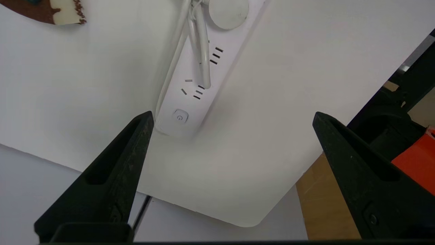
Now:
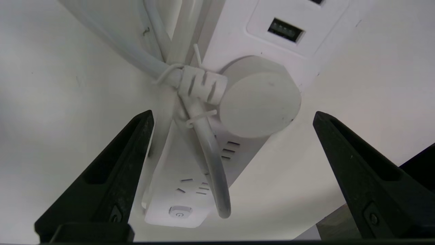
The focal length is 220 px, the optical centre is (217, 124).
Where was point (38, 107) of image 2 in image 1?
[111, 27]
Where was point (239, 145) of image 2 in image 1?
[222, 51]
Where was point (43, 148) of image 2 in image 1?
[103, 62]
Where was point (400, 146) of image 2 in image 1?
[345, 95]
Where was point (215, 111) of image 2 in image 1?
[207, 7]
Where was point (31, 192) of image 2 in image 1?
[82, 103]
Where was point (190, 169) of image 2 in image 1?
[191, 70]
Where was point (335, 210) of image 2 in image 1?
[305, 167]
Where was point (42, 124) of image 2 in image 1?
[109, 41]
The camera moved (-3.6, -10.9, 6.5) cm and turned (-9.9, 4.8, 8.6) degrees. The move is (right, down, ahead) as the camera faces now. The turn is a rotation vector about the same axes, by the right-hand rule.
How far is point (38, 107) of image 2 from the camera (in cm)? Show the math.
In image 1: (111, 27)
Lens distortion: small
Corrected for the turn = (111, 27) rotated by (9.9, -4.8, -8.6) degrees = (57, -7)
Disparity in y = -7 - 107 = -114 px
Pixels from centre = -7 - 124 = -131 px
Depth = (focal length * move down - pixels from centre * move ahead) / disparity = (220 * (-10.9) - (-131) * 6.5) / (-114) = (-2398 - (-851.5)) / (-114) = -1546.5 / (-114) = 13.6 cm
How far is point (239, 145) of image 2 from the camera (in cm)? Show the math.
In image 1: (222, 51)
Lens distortion: small
Corrected for the turn = (222, 51) rotated by (9.9, -4.8, -8.6) degrees = (188, 7)
Disparity in y = 7 - 145 = -138 px
Pixels from centre = 7 - 124 = -117 px
Depth = (focal length * move down - pixels from centre * move ahead) / disparity = (220 * (-10.9) - (-117) * 6.5) / (-138) = (-2398 - (-760.5)) / (-138) = -1637.5 / (-138) = 11.9 cm
